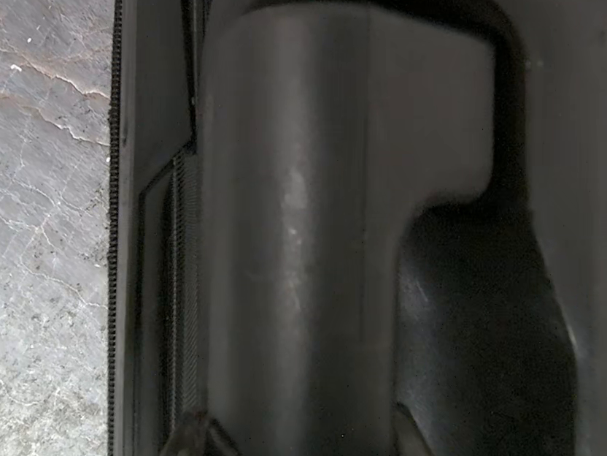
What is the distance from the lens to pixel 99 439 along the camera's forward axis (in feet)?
0.90

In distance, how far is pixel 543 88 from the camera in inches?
3.06

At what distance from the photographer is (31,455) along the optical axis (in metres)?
0.26

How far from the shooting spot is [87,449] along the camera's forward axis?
0.27m

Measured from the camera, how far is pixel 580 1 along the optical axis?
0.07m

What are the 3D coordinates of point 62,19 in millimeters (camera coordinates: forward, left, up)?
(240, 124, 101)

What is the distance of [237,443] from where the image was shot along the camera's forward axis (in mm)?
73

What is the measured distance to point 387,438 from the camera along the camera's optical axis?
0.07 meters

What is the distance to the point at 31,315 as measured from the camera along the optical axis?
25.3cm

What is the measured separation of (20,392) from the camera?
0.840ft

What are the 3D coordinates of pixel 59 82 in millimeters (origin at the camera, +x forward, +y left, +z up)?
(244, 125, 71)
